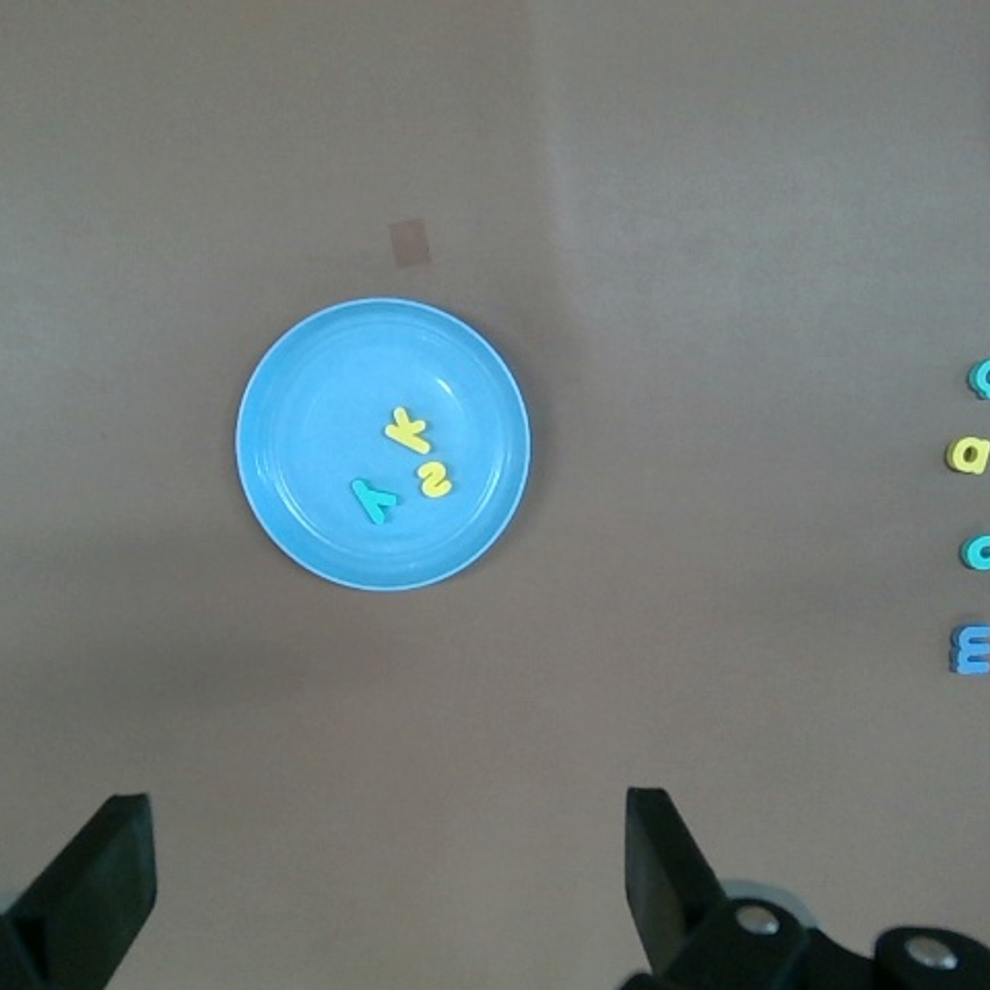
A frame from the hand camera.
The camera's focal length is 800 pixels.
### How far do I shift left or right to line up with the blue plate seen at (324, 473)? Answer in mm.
73 left

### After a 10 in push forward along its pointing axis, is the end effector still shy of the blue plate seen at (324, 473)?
Yes

